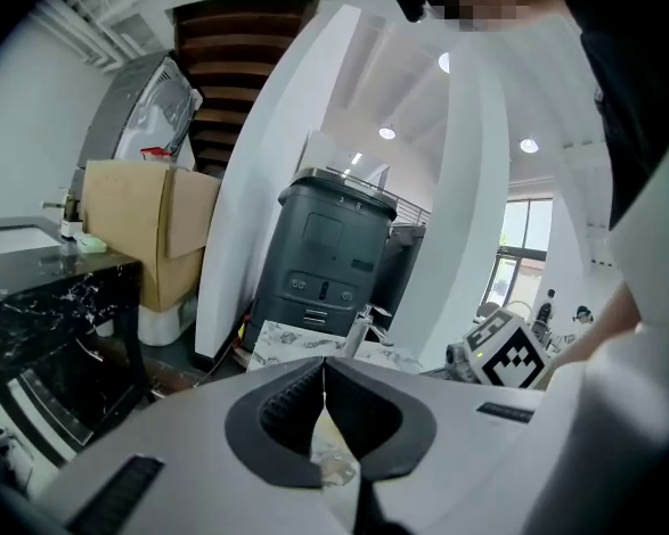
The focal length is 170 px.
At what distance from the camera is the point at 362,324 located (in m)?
0.385

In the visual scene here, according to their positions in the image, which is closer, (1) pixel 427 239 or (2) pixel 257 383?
(2) pixel 257 383

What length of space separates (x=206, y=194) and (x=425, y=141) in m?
6.189

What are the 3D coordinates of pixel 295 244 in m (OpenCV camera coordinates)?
(-0.161, -0.098, 0.704)

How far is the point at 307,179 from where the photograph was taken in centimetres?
65.0

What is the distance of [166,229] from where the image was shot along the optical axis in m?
0.342

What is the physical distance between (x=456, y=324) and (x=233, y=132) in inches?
104.64

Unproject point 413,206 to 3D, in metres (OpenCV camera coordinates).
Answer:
(2.446, -1.894, 5.011)

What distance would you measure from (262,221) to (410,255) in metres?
0.917

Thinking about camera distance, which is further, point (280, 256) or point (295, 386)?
point (280, 256)

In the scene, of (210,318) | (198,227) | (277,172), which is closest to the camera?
(198,227)

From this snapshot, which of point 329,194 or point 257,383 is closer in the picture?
point 257,383

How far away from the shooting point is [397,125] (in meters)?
4.225

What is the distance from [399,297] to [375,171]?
16.538ft

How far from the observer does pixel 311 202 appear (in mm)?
687

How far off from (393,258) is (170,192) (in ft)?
3.698

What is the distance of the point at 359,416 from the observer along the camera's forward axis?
0.069 m

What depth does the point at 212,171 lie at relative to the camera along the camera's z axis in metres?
1.902

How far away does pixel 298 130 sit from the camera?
1.027 metres

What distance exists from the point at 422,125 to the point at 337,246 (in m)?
6.071

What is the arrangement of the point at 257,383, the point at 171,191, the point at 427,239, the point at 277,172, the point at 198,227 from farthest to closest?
the point at 277,172 > the point at 427,239 > the point at 198,227 > the point at 171,191 > the point at 257,383

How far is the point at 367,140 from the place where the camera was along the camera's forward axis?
4284 mm

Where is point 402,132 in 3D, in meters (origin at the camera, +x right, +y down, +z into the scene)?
(2.089, -4.038, 4.290)
